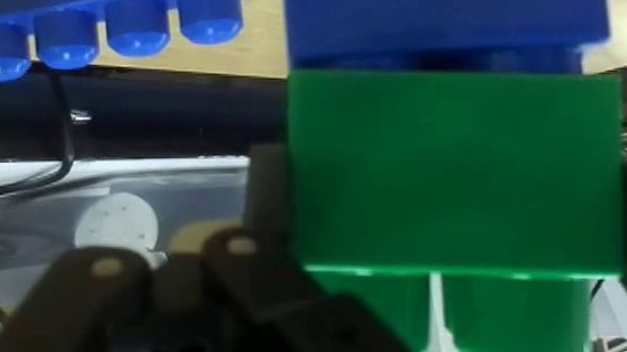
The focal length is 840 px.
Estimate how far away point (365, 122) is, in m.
0.15
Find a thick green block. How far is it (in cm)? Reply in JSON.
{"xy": [452, 165], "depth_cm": 15.0}
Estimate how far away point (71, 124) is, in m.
0.63
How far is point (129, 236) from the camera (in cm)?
81.0
